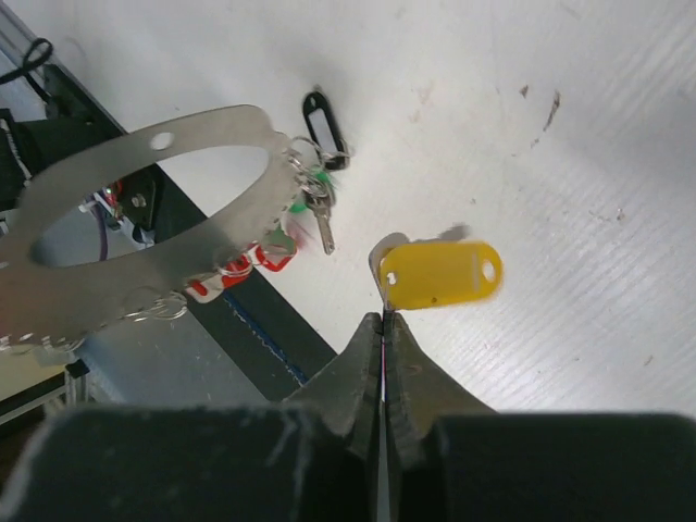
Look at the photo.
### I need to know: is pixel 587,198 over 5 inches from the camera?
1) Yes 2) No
1

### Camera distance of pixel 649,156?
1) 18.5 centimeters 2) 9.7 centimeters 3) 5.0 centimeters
1

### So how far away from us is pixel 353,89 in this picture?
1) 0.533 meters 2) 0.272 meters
2

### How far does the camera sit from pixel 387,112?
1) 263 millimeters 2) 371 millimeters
1

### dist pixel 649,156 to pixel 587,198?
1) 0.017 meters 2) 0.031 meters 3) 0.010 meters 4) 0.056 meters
2

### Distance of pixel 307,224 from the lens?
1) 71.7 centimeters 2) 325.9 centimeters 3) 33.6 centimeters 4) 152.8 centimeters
3

